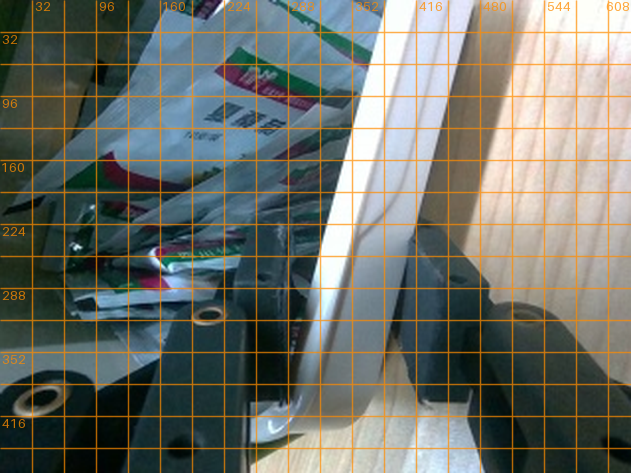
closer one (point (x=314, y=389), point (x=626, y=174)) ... Point (x=314, y=389)
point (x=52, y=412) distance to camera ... 0.052 meters
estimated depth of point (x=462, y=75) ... 0.144 meters
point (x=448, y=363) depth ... 0.074 meters
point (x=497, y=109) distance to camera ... 0.131 meters
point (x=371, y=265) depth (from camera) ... 0.078 meters
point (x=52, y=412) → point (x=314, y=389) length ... 0.040 meters
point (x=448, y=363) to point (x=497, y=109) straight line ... 0.089 meters
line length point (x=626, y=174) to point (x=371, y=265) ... 0.069 meters
